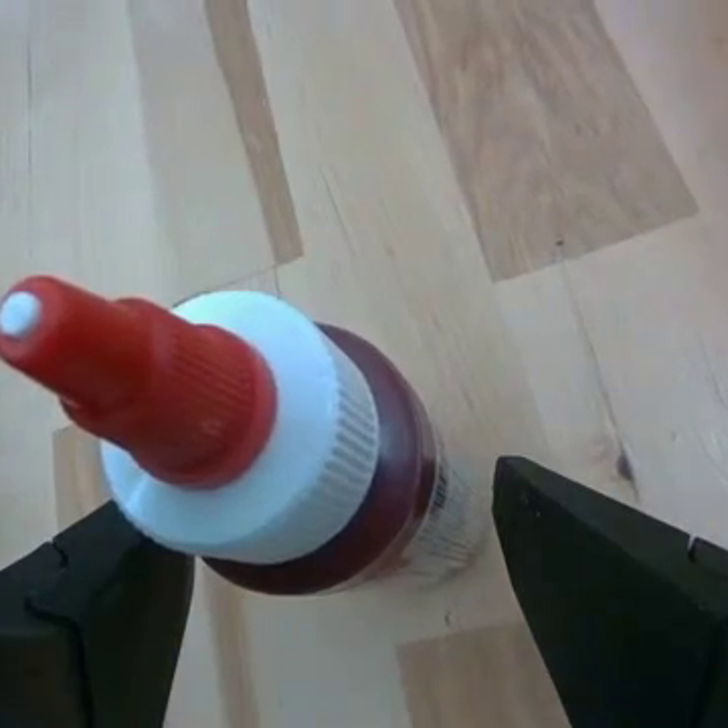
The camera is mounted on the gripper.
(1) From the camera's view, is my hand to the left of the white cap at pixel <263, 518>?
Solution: no
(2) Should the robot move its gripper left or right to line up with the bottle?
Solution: left
